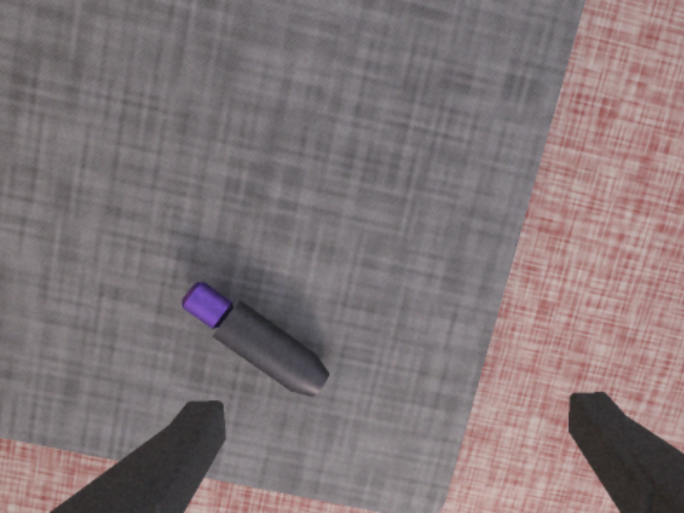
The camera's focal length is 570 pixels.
The estimated depth of the plug near [257, 339] from the camera is 176 mm.
The nearer to the camera, of pixel [110, 462] and pixel [163, 60], is pixel [163, 60].
The distance of the plug near [257, 339] from pixel [382, 298] is about 42 mm.
